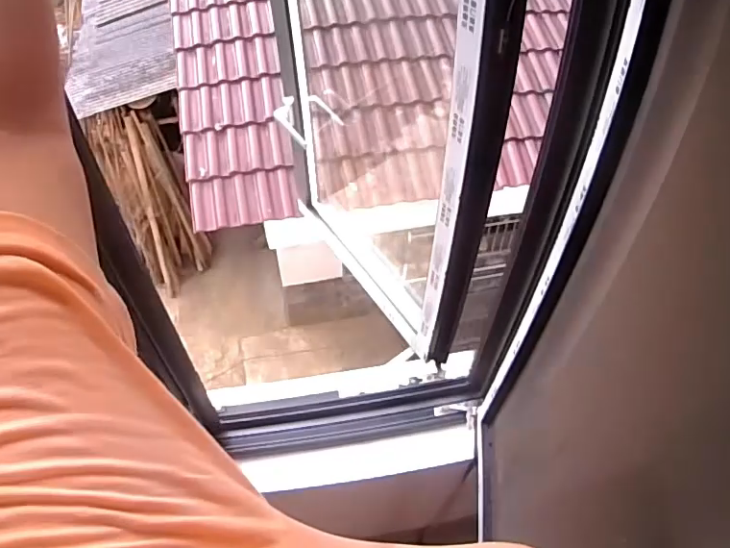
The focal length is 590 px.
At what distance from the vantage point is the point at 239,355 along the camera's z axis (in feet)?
23.68

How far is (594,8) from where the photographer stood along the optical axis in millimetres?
570

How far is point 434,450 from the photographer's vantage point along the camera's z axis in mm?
1262

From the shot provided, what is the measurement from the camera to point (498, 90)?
736 mm

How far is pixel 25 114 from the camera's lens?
21.1cm

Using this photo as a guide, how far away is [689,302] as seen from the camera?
0.73 metres
